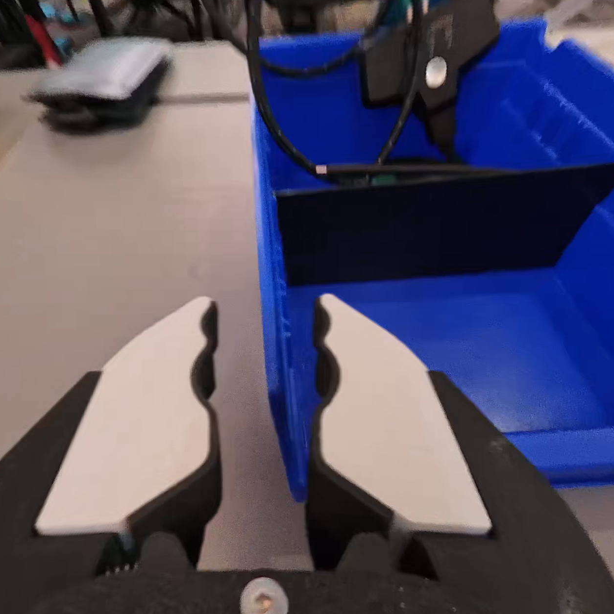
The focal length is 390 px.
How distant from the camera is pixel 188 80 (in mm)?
500

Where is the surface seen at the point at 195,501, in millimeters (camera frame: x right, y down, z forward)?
(-20, 35, 66)

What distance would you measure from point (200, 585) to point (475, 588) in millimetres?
37

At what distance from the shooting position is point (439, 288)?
0.282 meters

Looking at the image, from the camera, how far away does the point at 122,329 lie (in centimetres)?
25.5

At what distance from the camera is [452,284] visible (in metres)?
0.286

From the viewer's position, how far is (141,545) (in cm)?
5.8

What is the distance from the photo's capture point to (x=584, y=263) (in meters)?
0.267

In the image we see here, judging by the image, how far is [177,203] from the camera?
1.126 ft

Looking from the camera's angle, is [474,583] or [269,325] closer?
[474,583]

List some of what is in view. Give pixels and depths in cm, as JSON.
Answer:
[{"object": "dark divider", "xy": [435, 227], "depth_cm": 25.2}]

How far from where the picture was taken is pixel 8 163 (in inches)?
15.06

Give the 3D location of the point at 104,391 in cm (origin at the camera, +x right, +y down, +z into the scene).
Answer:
(-4.5, 1.9, 8.2)

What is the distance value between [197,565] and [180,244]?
0.225 metres

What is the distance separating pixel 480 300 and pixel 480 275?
0.023 meters

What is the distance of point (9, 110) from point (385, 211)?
0.558 m
